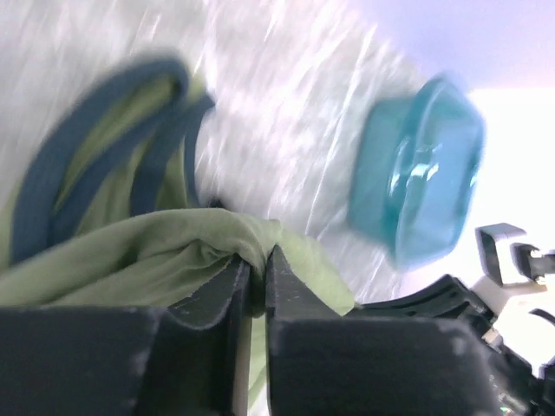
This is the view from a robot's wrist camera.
Want the green cloth at pixel (149,259) closer to the image centre? Push it from which side, left or right?

Left.

For the navy-edged strap at pixel (41,182) to switch to the other side of the gripper, must it move left or right in the camera's view?

Right.

